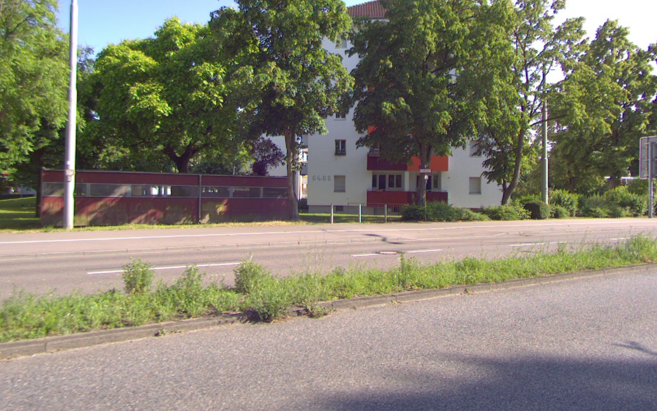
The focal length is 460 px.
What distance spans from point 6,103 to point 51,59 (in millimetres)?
2923

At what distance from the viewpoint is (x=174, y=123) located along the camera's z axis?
1167 inches

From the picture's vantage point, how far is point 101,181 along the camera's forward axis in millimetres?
18364

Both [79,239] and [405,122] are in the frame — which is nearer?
[79,239]

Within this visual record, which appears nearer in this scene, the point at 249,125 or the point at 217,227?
the point at 217,227

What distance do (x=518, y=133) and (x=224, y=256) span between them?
2307cm

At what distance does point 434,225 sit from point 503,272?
12800 mm

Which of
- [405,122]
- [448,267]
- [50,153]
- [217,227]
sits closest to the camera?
[448,267]

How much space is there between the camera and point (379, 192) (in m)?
34.7

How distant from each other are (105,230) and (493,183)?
28.4 m

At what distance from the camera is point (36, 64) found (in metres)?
12.8

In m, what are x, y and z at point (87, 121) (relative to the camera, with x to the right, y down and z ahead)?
(-13.85, -4.63, 25.23)

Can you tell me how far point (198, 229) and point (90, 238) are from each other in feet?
12.1

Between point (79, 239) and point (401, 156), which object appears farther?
point (401, 156)

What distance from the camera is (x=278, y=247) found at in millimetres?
11734

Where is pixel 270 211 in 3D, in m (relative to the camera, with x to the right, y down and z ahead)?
(-2.92, 0.28, 22.80)

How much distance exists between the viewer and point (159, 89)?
2446cm

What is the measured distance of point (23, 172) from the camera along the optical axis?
980 inches

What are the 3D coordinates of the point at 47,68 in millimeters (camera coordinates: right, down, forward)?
(-8778, -4114, 13596)

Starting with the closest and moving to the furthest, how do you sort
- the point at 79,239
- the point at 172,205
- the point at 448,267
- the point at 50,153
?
the point at 448,267, the point at 79,239, the point at 172,205, the point at 50,153

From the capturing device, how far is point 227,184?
2144 centimetres

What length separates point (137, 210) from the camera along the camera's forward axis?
19.2 metres

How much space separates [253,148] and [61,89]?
156 feet
